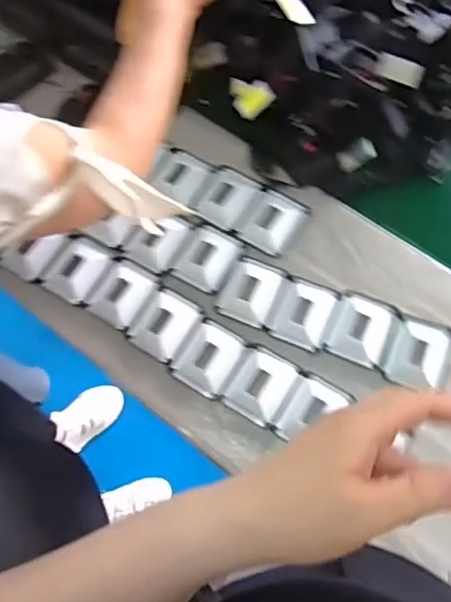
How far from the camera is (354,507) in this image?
24.6cm

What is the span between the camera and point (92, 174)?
49.3cm

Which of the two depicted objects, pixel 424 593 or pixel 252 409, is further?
pixel 252 409

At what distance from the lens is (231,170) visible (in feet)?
2.518

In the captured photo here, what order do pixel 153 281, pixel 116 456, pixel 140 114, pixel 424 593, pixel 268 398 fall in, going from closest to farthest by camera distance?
1. pixel 424 593
2. pixel 140 114
3. pixel 268 398
4. pixel 153 281
5. pixel 116 456

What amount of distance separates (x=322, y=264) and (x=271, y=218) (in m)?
0.088

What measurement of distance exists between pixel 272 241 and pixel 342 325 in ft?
0.457

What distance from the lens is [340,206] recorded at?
2.355ft

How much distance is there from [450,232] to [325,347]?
0.837 feet

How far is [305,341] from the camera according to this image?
66.5 cm

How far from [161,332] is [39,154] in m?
0.278

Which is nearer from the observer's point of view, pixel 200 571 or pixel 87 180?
pixel 200 571

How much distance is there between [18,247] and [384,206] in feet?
1.533

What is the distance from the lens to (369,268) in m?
0.678

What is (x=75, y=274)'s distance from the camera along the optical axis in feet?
2.446

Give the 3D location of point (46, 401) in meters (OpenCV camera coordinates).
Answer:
(-0.441, 0.252, 1.532)

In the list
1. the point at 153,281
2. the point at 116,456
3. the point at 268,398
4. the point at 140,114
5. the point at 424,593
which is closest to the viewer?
the point at 424,593

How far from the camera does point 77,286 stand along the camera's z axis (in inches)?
29.26

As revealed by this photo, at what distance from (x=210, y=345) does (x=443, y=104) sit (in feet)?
1.418

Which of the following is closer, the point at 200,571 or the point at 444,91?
the point at 200,571

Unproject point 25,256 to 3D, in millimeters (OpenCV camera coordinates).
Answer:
(-246, -55, 774)

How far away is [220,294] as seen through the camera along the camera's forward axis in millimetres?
714

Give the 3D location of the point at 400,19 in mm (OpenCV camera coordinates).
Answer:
(223, -359, 735)
